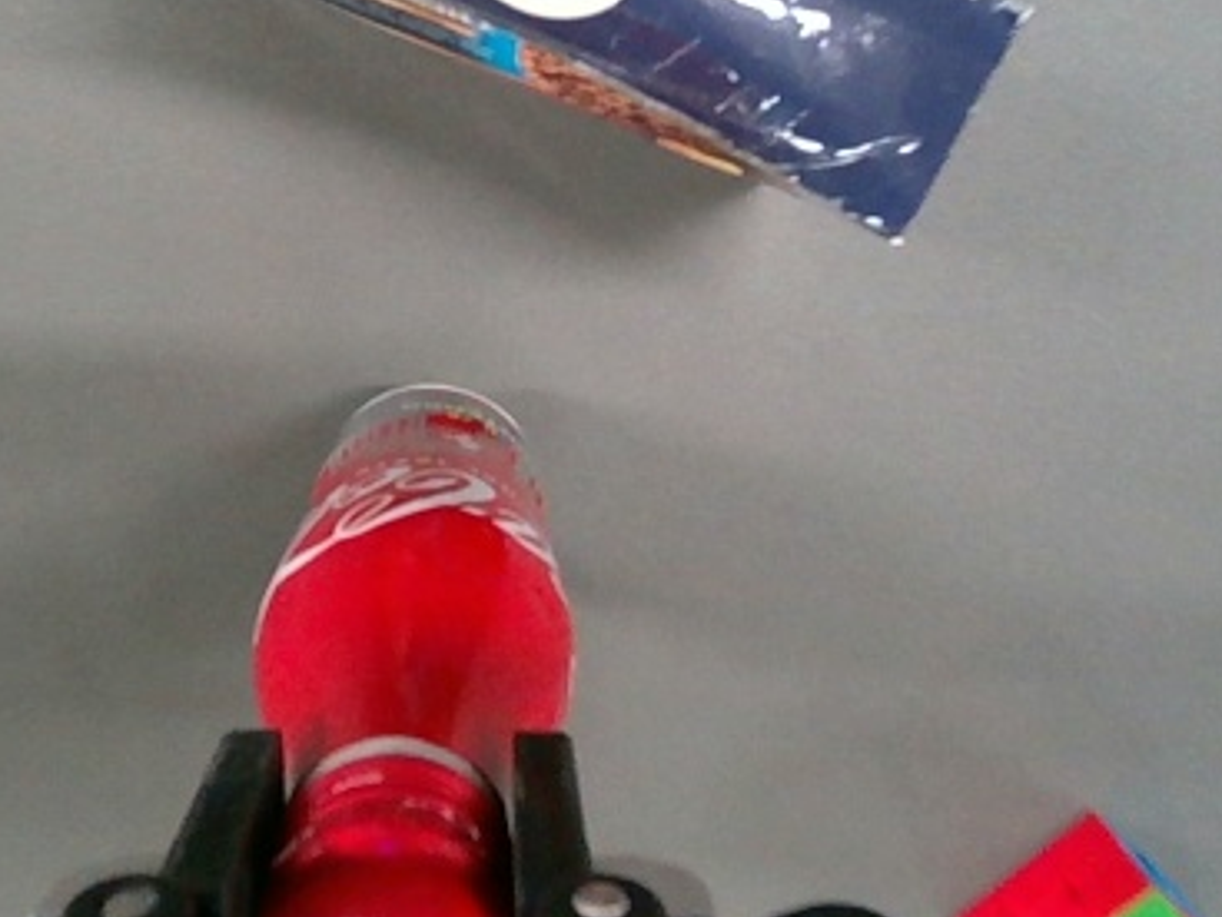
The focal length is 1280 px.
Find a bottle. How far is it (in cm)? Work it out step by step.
Location: (413, 642)
Edges: (267, 722), (559, 722)
Apparent size = 559 - 267 = 292 px
Physical size: about 4.3 cm
Depth = focal length * physical size / apparent size = 1280 * 4.3 / 292 = 18.8 cm
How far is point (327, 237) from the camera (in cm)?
33.4
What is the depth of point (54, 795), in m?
0.369
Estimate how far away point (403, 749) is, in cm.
15.3
